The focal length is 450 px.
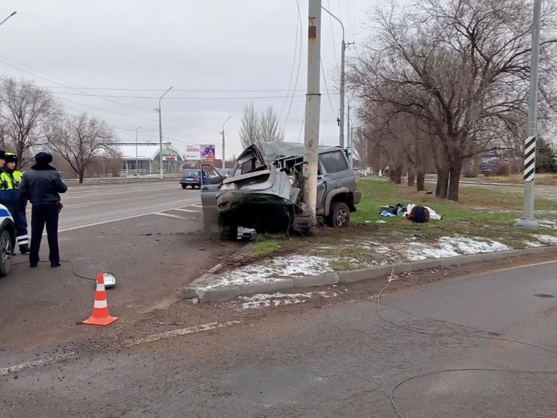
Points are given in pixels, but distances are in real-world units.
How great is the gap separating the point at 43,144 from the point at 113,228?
36.1 meters

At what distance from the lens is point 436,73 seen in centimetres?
2361

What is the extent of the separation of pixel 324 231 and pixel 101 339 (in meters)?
7.03

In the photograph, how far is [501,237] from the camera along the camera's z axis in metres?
11.5

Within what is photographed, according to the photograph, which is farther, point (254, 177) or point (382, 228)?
point (382, 228)

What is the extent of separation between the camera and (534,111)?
1278 centimetres

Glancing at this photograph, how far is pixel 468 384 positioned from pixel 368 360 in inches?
34.1

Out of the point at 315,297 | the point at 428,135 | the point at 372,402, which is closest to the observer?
the point at 372,402

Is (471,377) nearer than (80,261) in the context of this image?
Yes

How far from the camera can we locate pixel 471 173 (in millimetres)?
76871

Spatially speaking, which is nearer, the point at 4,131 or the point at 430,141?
the point at 430,141

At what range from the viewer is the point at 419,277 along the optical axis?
780cm

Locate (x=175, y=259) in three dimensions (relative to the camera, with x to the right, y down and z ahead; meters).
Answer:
(-1.94, 0.94, 8.46)

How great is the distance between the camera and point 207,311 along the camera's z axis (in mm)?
5528

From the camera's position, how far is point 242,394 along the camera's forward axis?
3564 millimetres

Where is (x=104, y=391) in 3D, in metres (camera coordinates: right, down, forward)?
(-1.38, 1.44, 3.54)

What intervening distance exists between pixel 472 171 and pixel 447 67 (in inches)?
2219

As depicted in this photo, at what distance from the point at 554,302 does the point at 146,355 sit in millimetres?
5582

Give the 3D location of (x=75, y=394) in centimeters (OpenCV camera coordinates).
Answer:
(-158, 144, 348)

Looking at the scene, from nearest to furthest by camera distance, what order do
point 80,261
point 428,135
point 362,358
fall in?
point 362,358 → point 80,261 → point 428,135

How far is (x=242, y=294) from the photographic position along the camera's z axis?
616 centimetres

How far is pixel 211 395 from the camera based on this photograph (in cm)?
354

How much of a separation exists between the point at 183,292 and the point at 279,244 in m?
3.35
